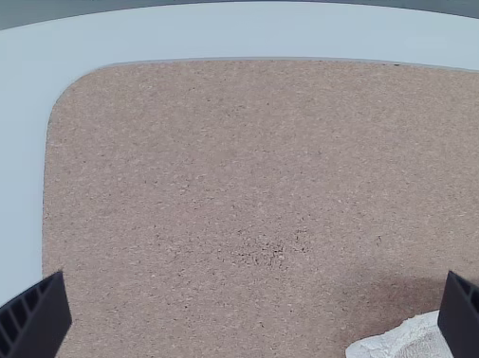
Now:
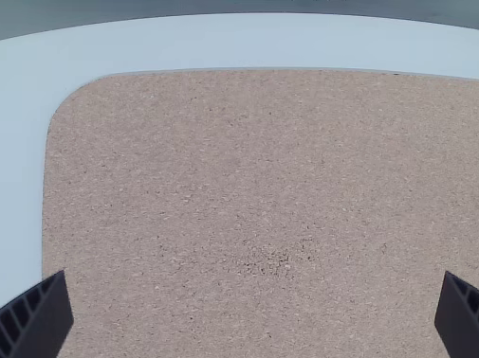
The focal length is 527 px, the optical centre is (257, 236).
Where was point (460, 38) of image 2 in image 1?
[464, 28]
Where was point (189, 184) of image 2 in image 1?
[186, 174]
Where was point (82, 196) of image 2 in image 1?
[82, 186]
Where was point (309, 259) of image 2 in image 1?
[303, 250]
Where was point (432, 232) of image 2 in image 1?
[428, 225]
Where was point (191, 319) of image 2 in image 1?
[185, 308]
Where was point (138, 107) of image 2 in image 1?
[138, 97]
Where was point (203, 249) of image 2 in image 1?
[198, 239]
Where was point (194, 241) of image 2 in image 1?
[190, 231]
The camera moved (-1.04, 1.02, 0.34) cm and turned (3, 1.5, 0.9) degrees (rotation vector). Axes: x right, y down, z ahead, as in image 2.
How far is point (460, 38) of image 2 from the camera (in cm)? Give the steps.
Same point in image 1: (464, 28)
Lens distortion: too large to triangulate
Depth by eye ≈ 33.3 cm
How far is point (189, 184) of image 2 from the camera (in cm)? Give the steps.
Same point in image 1: (186, 174)
Lens distortion: small
Corrected for the turn = (186, 174) rotated by (-3, -1.5, -0.9) degrees = (172, 203)
Shift in y = 203 - 184 = 19 px
Pixels from centre = 203 - 236 = -33 px
Depth = (focal length · move down - pixels from centre · move ahead) / shift = (527 · 1.02 - (-33) · 0.34) / 19 = (537.54 - (-11.22)) / 19 = 548.76 / 19 = 28.9 cm
